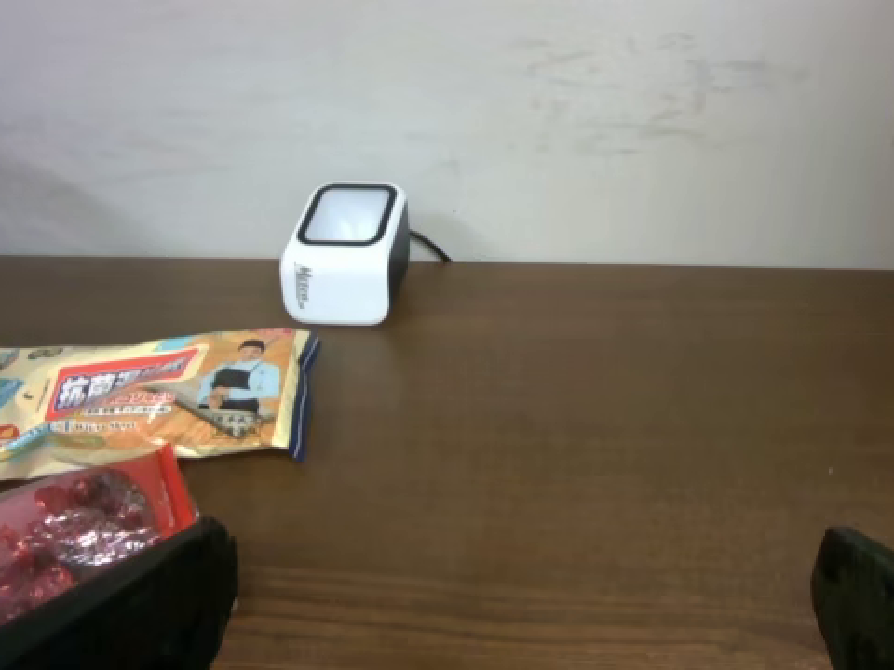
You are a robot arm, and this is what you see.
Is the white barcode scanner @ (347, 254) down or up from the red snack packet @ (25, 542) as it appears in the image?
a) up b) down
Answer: a)
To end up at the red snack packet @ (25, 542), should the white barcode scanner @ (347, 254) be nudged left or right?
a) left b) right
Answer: a)
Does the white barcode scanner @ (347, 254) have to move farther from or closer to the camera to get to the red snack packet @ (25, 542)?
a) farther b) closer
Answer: b)
